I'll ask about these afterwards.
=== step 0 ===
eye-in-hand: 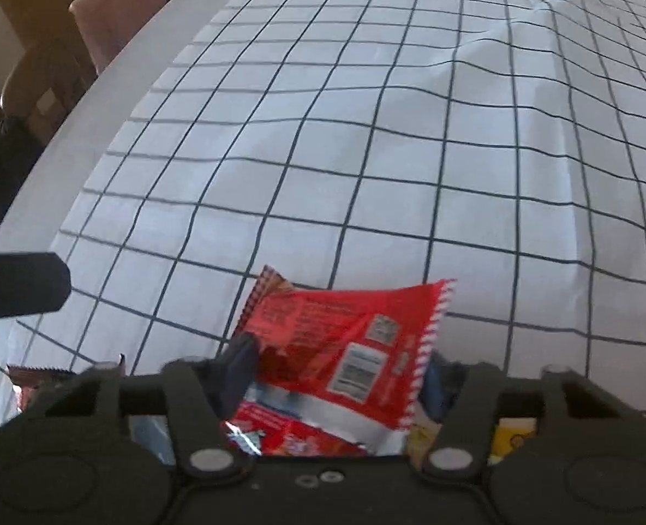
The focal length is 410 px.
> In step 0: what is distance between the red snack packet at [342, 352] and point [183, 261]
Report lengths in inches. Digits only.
5.6
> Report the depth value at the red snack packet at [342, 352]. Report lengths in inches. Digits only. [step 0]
5.1
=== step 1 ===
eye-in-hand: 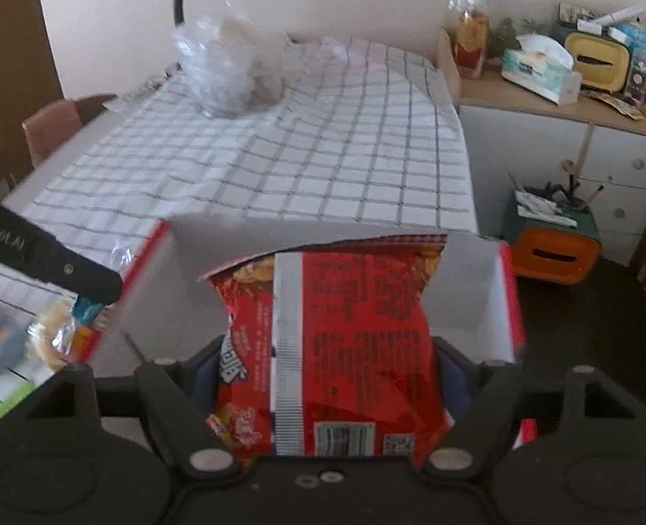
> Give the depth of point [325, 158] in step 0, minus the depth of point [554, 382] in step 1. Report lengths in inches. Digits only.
6.9
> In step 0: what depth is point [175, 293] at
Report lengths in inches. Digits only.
8.8
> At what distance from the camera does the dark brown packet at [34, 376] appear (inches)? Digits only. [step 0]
6.7
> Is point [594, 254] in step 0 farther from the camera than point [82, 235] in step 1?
No.
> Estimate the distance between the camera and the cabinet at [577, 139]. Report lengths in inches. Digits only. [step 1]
27.0
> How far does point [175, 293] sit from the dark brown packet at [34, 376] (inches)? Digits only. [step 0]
3.8
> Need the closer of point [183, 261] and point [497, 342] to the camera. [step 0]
point [497, 342]
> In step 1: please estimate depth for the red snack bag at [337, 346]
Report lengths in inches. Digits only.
4.6
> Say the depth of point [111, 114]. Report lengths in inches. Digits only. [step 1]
32.1
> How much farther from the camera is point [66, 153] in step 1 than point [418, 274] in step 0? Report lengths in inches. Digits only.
19.1
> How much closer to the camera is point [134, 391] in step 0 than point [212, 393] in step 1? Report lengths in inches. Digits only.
1.3
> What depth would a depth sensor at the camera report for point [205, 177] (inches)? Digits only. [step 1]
21.9
